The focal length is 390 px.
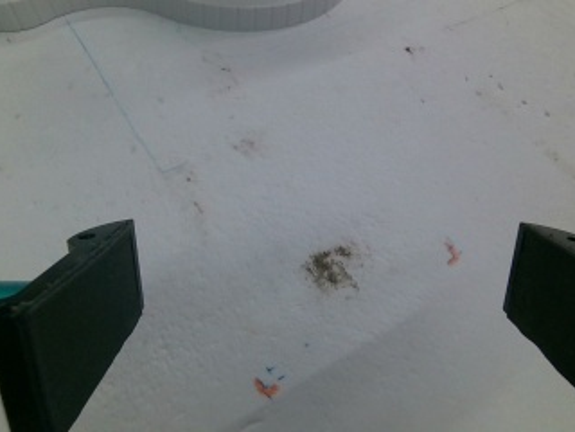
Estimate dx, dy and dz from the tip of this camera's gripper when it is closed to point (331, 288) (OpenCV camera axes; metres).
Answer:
(0.009, 0.022, 0.045)

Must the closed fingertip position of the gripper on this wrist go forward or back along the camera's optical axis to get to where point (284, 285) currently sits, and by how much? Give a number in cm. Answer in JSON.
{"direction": "forward", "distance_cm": 4.4}

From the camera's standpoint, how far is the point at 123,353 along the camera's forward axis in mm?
138

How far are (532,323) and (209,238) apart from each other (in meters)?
0.12

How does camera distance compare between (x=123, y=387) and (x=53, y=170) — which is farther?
(x=53, y=170)

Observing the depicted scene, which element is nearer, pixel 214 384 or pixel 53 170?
pixel 214 384

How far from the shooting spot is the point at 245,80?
0.702 ft

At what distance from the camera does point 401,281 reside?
163mm

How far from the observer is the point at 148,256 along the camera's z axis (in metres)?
0.16

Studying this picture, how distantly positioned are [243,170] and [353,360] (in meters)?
0.10

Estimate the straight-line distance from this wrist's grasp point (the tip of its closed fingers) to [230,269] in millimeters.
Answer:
57

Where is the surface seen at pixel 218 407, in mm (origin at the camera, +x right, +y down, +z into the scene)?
(-24, 65, 133)

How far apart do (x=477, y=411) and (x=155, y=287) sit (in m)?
0.13

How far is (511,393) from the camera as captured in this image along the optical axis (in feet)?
0.48

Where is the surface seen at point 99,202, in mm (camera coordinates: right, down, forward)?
(-81, -6, 167)

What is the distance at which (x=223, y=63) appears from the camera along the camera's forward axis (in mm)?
219

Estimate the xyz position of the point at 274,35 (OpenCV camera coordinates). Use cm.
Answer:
(-0.8, -11.0, 23.6)

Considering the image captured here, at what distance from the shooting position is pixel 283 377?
14.0 centimetres

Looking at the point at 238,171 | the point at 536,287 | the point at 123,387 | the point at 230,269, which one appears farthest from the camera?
the point at 238,171

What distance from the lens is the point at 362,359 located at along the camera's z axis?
0.478 feet

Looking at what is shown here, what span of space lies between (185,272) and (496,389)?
0.415ft

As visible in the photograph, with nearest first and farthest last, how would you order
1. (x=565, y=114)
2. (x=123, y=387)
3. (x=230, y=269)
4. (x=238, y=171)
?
(x=123, y=387)
(x=230, y=269)
(x=238, y=171)
(x=565, y=114)

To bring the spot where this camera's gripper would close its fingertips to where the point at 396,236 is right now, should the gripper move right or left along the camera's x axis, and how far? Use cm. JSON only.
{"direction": "right", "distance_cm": 4.0}

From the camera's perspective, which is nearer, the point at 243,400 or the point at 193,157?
the point at 243,400

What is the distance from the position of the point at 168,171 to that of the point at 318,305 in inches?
3.56

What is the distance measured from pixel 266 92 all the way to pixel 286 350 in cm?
13.4

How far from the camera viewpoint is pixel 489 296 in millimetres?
164
